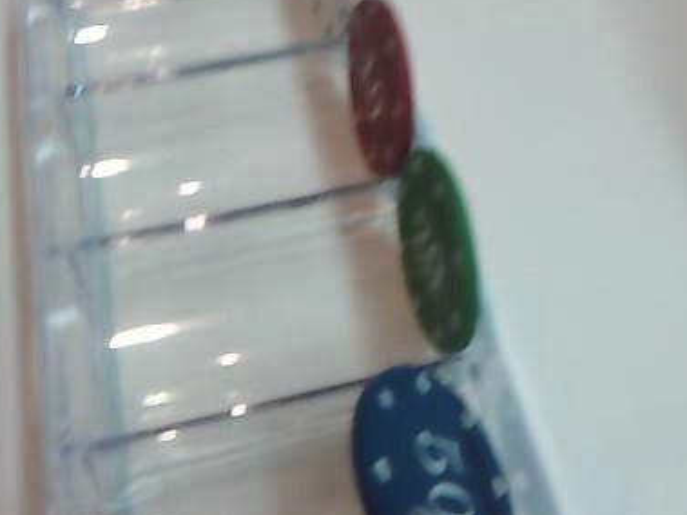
1. Give a pixel on a chip, and its distance along the optical axis in mm.
(x=432, y=481), 122 millimetres
2. distance camera the point at (x=49, y=91)
Answer in mm.
around 199 millimetres
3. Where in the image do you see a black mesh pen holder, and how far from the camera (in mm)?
I can't tell, because I don't see any black mesh pen holder.
